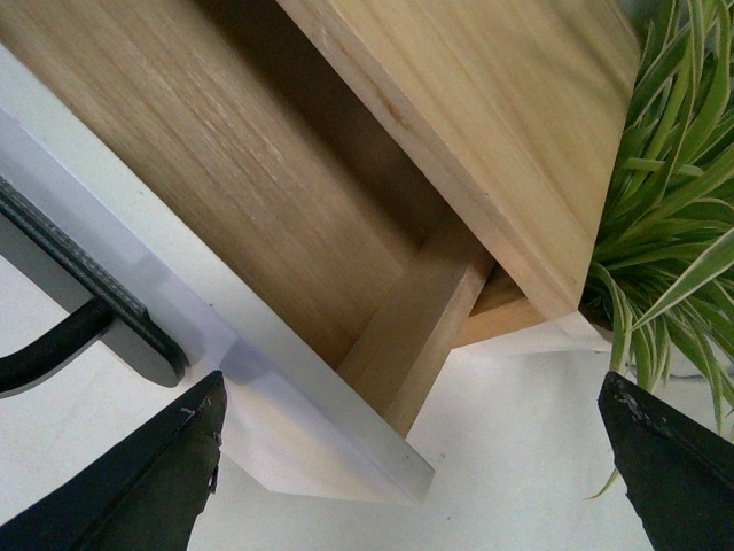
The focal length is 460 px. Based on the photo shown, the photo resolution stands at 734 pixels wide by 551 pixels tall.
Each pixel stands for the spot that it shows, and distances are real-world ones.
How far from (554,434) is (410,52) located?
0.428 metres

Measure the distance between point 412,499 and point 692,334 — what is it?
25.8 cm

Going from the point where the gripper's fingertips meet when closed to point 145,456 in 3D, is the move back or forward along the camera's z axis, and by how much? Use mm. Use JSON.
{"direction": "back", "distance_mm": 29}

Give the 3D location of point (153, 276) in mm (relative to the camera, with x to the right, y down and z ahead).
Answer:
(-41, -1, 88)

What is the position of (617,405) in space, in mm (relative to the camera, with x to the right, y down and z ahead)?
(52, 26, 94)

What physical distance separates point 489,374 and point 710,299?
7.71 inches

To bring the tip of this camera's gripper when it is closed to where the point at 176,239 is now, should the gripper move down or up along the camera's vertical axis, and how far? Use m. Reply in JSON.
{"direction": "up", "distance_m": 0.030}

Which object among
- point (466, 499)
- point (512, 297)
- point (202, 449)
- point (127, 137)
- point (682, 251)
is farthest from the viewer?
point (466, 499)

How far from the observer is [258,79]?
0.202 metres

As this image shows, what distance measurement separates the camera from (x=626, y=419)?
0.298ft

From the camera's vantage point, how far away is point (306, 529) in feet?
0.910

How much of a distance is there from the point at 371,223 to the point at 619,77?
156 mm

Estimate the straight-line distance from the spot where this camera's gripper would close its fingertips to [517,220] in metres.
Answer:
0.060

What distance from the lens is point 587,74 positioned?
0.691 feet

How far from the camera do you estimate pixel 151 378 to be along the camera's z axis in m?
0.116

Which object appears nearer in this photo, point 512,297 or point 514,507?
point 512,297

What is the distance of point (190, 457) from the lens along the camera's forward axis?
0.268ft

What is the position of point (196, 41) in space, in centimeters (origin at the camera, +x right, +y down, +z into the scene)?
(-7.1, -9.9, 18.8)

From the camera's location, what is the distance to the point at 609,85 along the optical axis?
22.4 centimetres

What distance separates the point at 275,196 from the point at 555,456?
39.1 cm

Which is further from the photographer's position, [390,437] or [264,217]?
[264,217]

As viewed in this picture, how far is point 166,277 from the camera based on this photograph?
85 millimetres

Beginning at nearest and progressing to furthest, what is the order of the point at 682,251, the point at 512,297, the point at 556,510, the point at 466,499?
the point at 512,297 → the point at 682,251 → the point at 466,499 → the point at 556,510

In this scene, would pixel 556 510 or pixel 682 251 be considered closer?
pixel 682 251

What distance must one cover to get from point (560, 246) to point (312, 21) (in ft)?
0.312

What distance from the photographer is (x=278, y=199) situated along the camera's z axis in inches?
7.60

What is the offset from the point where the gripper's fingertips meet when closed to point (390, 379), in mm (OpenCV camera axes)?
(-1, 7, 36)
